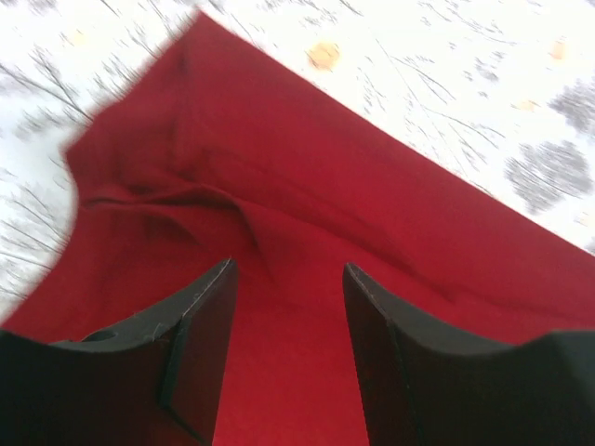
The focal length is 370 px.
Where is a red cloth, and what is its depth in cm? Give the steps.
Pixel: (224, 158)
Opposite edges: (218, 418), (393, 138)
Apparent size = sqrt((393 - 218)^2 + (418 - 138)^2) = 330 px
Physical size ≈ 20.9 cm
Distance from the camera = focal length * physical size / apparent size = 370 * 20.9 / 330 = 23.4 cm
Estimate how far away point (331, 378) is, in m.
0.24
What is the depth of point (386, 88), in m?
0.23
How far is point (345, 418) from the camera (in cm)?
24.4
